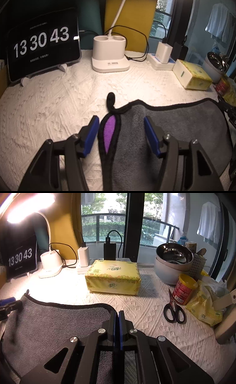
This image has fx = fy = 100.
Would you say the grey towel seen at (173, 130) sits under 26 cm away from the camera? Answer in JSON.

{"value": true}

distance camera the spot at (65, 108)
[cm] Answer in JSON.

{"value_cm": 15.3}

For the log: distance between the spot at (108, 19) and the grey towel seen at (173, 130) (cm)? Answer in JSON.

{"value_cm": 31.4}

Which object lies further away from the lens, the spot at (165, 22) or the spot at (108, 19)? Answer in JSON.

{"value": "spot at (165, 22)"}

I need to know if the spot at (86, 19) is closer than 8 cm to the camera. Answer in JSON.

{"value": false}

